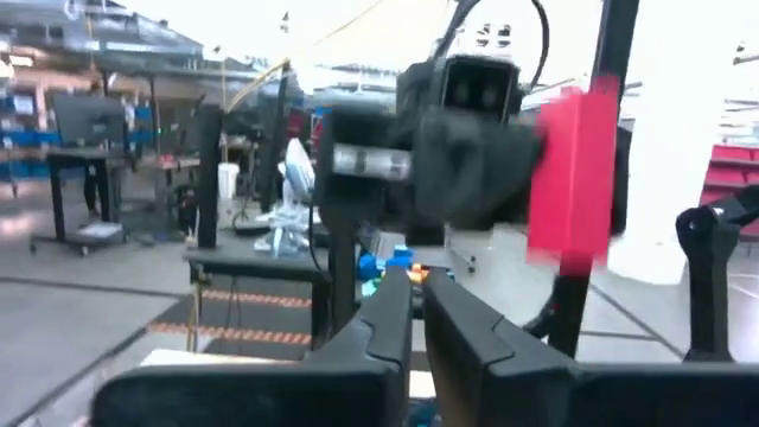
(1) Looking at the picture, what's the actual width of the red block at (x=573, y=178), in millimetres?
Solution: It's about 25 millimetres across.
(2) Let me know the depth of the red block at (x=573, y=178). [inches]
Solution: The camera is 4.9 inches from the red block at (x=573, y=178).
